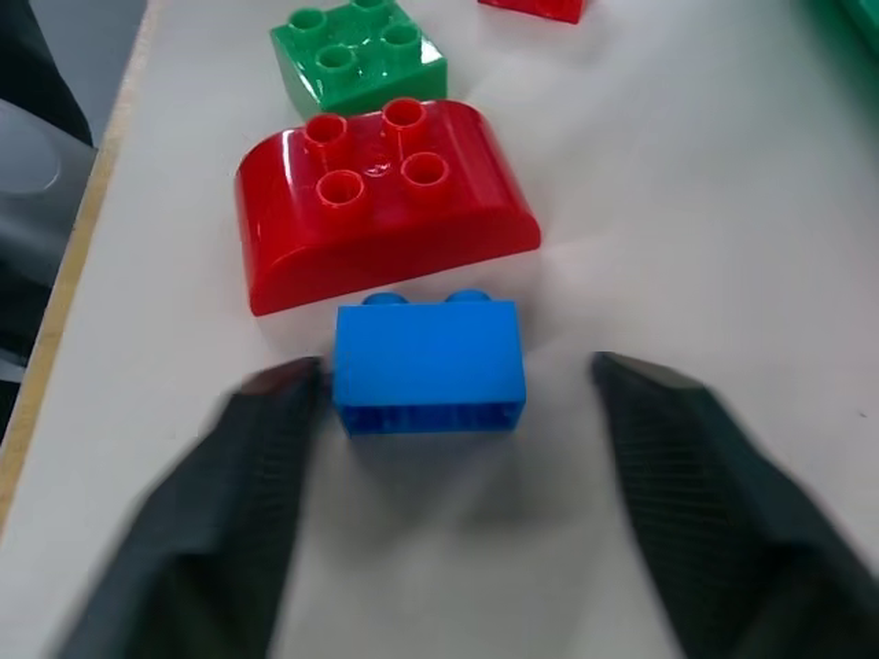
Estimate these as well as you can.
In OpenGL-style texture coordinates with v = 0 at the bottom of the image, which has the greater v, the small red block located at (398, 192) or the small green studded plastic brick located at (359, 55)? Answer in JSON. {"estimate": "the small green studded plastic brick"}
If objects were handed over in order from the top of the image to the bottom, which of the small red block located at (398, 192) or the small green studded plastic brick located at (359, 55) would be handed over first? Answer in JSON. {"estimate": "the small green studded plastic brick"}
